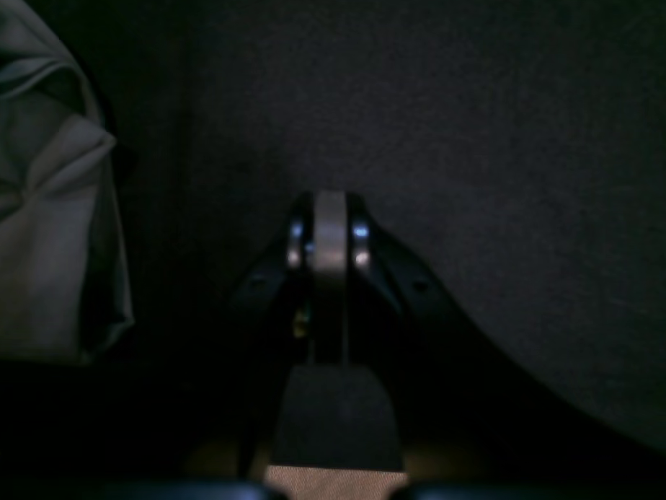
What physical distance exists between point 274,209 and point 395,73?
7.8 centimetres

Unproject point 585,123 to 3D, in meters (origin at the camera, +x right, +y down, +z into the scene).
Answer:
(0.109, -0.055, 0.169)

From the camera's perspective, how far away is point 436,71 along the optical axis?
0.558 feet

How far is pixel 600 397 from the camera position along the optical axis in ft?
0.583

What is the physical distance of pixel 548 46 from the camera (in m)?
0.167

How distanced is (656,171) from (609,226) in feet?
0.101

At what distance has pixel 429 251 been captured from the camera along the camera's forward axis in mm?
175

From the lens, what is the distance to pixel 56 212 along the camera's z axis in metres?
0.162

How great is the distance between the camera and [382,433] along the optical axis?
181 millimetres

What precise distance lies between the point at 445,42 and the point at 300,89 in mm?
65

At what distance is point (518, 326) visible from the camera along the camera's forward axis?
0.579 ft

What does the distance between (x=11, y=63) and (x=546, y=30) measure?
22.0cm

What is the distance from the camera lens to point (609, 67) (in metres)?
0.167

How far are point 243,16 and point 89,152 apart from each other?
0.282 feet

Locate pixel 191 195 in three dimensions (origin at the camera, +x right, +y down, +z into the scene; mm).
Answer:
(-63, -24, 177)

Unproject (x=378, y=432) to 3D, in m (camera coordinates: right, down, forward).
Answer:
(0.021, 0.084, 0.181)

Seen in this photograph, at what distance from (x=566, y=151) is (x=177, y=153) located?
0.170 meters

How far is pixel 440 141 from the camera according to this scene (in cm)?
17.2
